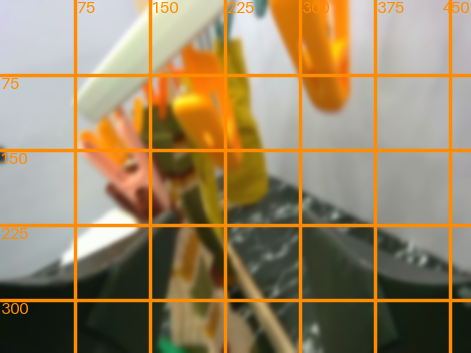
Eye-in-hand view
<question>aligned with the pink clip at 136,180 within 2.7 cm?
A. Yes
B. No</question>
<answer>B</answer>
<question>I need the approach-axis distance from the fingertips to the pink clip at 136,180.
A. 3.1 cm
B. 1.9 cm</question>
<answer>B</answer>
